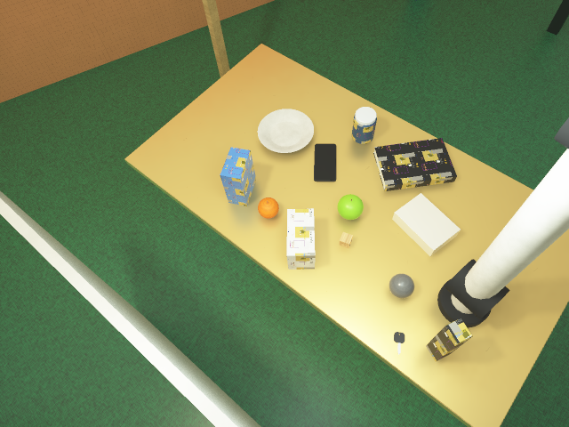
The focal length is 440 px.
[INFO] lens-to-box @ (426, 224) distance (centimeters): 126
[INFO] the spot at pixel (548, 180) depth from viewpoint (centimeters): 65
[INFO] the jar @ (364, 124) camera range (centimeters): 138
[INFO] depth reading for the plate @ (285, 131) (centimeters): 150
